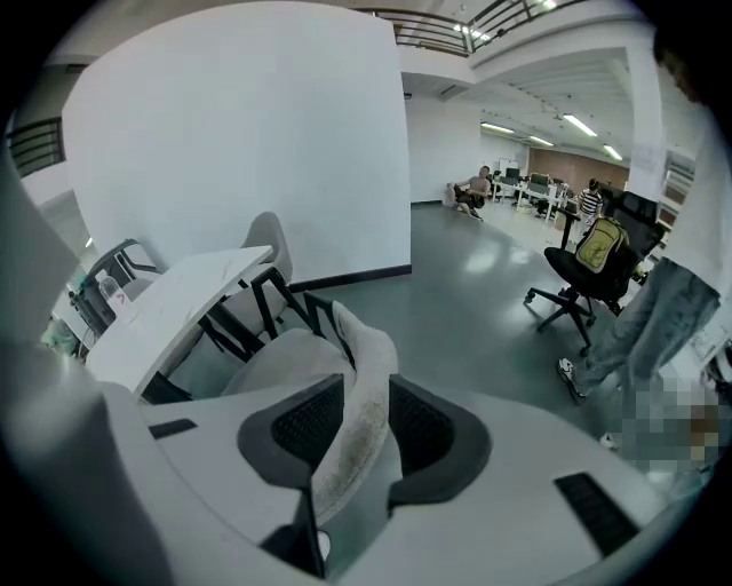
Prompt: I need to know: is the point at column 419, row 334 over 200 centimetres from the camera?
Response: No

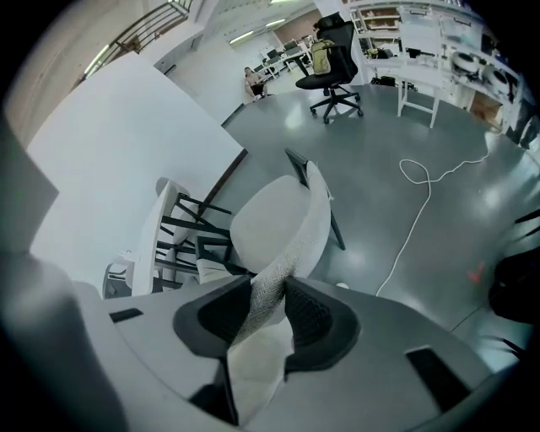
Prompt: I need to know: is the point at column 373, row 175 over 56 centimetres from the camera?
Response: Yes

